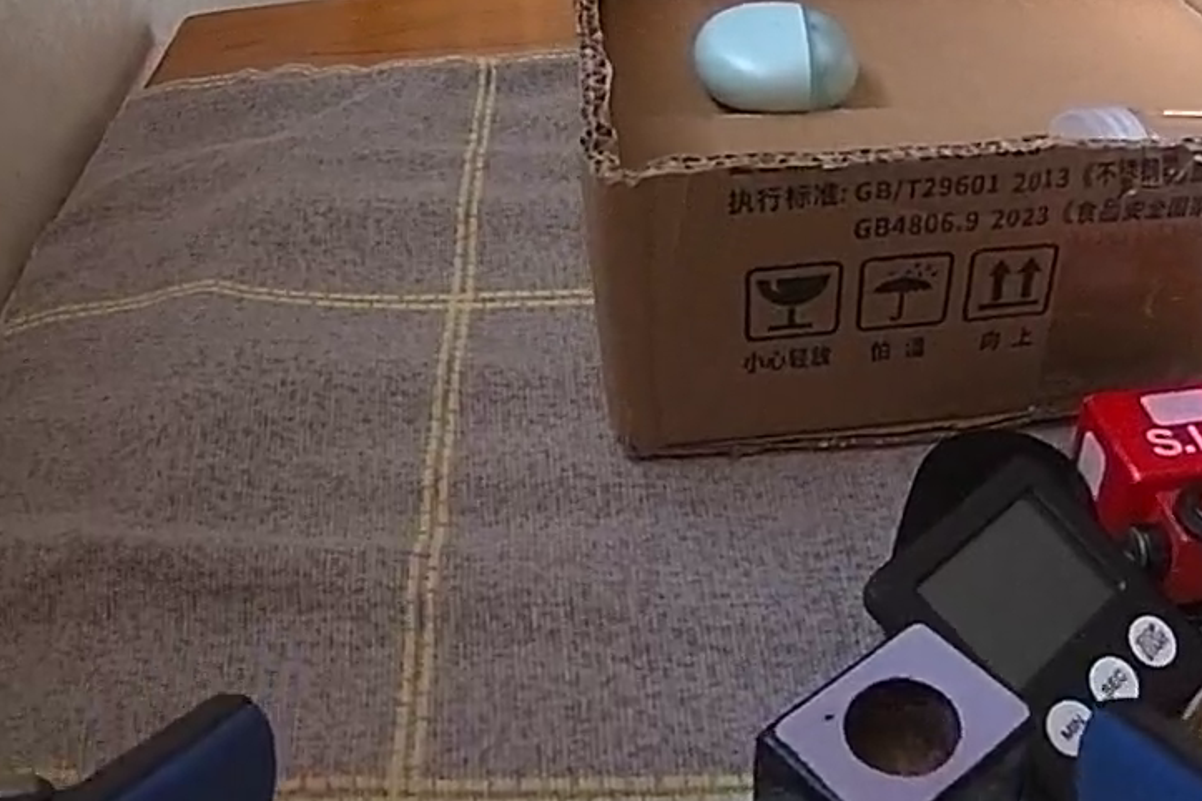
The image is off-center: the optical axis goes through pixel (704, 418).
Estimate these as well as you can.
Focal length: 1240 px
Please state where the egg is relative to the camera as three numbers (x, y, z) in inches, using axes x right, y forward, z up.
(1.2, 14.5, 4.4)

